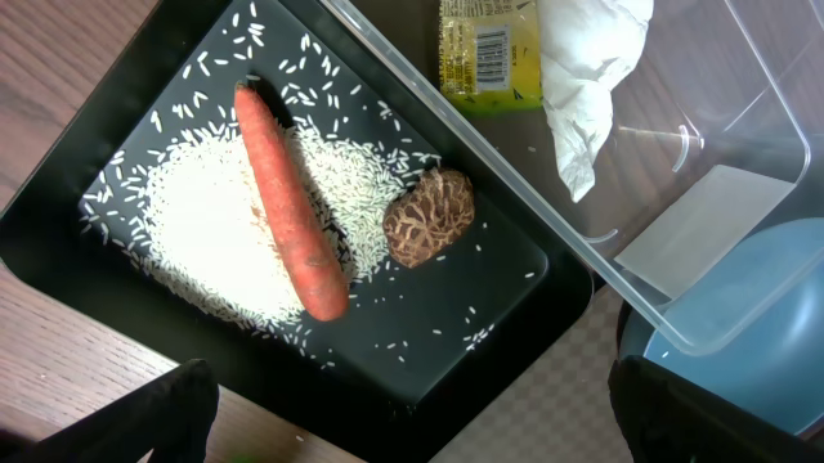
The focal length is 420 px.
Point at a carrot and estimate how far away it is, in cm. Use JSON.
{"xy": [313, 268], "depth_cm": 22.9}
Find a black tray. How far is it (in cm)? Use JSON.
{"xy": [388, 407], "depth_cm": 30.8}
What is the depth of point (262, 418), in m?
0.293
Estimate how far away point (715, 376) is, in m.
0.351
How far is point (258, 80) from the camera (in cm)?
22.0
